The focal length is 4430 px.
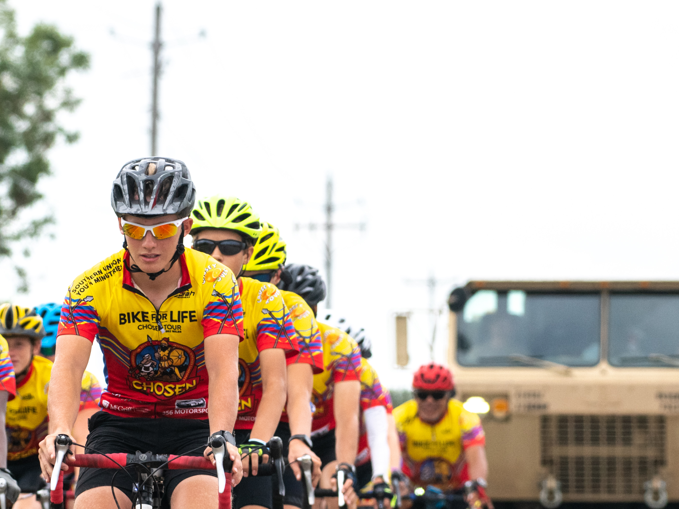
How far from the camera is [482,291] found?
4368cm

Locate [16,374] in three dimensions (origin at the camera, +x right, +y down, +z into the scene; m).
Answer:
(-1.68, 0.62, 22.97)

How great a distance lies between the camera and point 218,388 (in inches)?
599

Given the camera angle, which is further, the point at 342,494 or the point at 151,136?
the point at 151,136

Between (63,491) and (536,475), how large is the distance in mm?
22818

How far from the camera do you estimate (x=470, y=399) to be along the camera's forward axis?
42748 millimetres

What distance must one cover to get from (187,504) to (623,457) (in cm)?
2740

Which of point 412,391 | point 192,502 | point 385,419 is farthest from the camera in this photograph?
point 412,391

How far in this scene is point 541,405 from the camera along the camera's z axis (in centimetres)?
4255

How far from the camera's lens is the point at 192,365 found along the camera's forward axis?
1573 centimetres

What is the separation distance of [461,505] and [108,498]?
14671 millimetres

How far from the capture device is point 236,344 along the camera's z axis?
50.8 ft

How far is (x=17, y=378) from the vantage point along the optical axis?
23048mm

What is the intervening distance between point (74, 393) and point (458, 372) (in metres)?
28.0

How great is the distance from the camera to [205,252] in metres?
18.3

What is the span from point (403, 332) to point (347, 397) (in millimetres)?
21238

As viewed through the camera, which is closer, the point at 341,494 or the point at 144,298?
the point at 144,298

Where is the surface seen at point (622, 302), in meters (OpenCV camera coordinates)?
(2.75, 0.47, 43.22)

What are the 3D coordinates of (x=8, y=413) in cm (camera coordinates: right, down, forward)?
(-168, 81, 2253)

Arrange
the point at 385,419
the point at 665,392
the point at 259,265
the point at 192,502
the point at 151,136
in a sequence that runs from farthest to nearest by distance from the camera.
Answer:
the point at 151,136, the point at 665,392, the point at 385,419, the point at 259,265, the point at 192,502

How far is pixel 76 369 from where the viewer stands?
1519 centimetres

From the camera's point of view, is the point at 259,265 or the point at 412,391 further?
the point at 412,391

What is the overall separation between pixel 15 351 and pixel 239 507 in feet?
18.7
